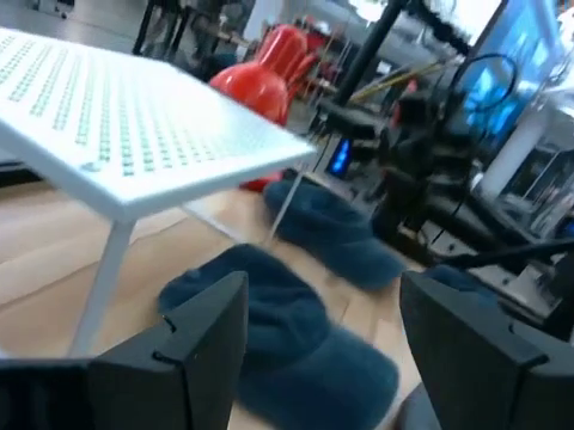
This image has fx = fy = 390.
<question>How much reach is still needed along the approach axis to get level with the hat near [317, 378]? Give it in centimeters. Leave out the unit.</question>
<answer>13.6</answer>
<question>how far ahead of the gripper tips is the white perforated rack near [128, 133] along its axis
Give it in centimeters. Leave out the unit.</question>
<answer>12.9</answer>
<question>Which way should the end effector shift to line up with the white perforated rack, left or right?</question>
<answer>left</answer>
